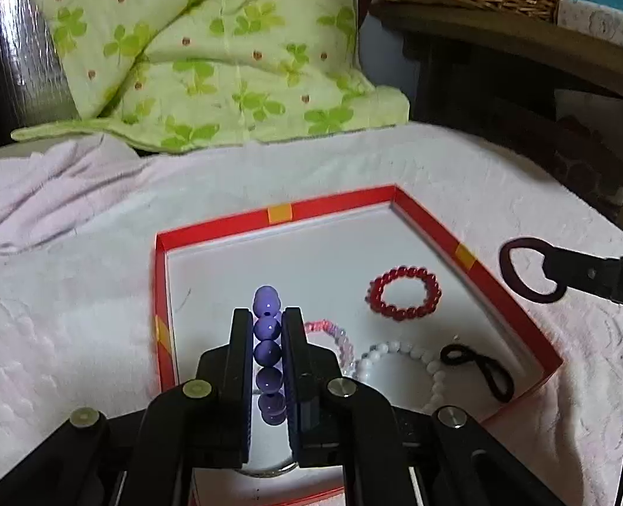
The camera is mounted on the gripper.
- How far is the red box at (442, 236) from where the picture was taken?
- about 343 mm
- How far is point (111, 191) from where the picture was taken?
- about 458 mm
- How far is point (454, 211) from where the picture was taken?
- about 422 mm
